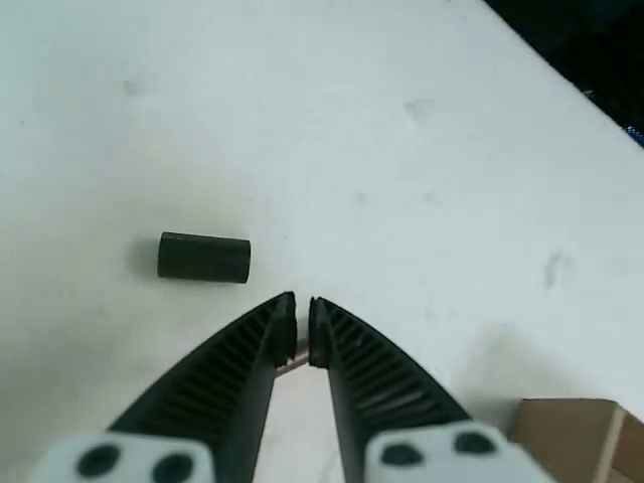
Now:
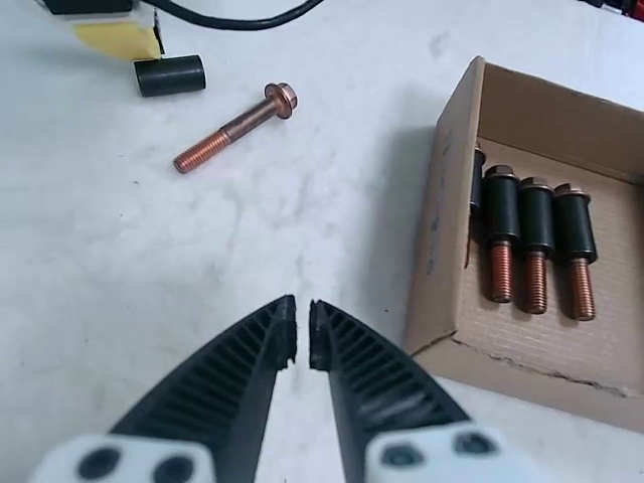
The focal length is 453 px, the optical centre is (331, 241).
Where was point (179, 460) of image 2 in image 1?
on the gripper
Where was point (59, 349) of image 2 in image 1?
out of view
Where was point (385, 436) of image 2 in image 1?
on the gripper
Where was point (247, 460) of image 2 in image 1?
on the gripper
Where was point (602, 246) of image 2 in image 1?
out of view
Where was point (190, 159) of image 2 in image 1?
hidden
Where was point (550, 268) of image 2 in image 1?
out of view
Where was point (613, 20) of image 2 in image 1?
out of view
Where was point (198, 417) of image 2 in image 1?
on the gripper
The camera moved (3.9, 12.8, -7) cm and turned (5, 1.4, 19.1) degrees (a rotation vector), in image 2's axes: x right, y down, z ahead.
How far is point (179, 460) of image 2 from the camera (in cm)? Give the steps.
Same point in image 1: it moves with the camera, so can't triangulate
Estimated depth ≈ 7.3 cm
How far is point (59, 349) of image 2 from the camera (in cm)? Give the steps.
Same point in image 1: out of view, so can't triangulate
Estimated depth ≈ 19.0 cm
